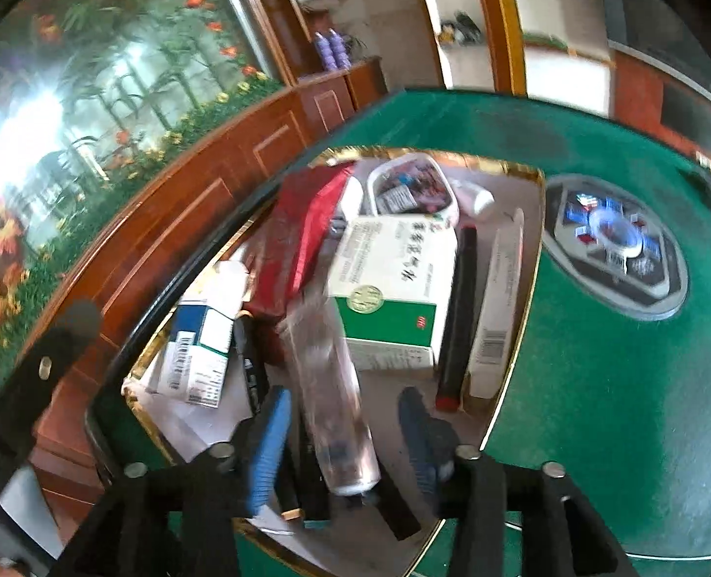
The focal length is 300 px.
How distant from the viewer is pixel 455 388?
0.140m

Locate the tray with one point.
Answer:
(525,321)

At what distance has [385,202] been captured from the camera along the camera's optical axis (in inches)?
9.48

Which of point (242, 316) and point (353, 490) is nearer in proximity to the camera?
point (353, 490)

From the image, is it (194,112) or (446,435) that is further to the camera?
(194,112)

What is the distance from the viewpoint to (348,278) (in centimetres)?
17.3

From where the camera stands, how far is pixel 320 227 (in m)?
0.217

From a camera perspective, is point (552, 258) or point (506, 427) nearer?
point (506, 427)

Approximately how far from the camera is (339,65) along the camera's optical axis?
1182 mm

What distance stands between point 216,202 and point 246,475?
3.568 ft

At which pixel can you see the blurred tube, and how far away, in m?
[332,394], 0.125 m

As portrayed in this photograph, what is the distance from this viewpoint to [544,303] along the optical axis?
18.0 centimetres

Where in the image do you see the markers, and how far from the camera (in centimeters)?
(254, 365), 17.7 centimeters

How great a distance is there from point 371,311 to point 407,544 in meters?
0.122

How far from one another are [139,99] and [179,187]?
378mm

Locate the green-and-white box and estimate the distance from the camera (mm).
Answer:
[391, 291], 158 mm

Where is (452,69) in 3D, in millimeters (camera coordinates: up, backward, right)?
(1102, -1147, 490)

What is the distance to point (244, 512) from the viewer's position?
56 mm

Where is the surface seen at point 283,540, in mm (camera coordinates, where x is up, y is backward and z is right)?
(-131, -113, -37)

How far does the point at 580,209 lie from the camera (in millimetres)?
227

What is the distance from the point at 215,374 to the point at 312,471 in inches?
3.85

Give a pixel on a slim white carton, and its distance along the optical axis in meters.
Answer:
(499, 311), 0.148 meters
